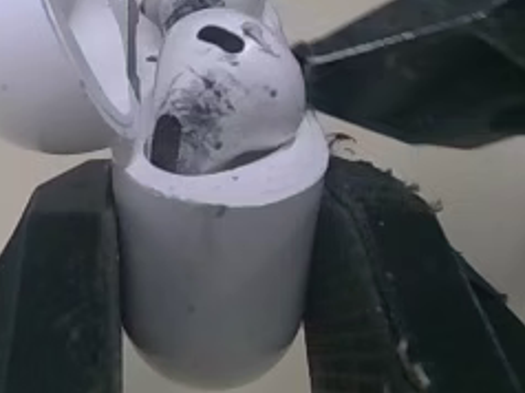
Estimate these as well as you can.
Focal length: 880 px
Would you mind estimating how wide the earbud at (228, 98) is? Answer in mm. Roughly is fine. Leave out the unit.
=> 13
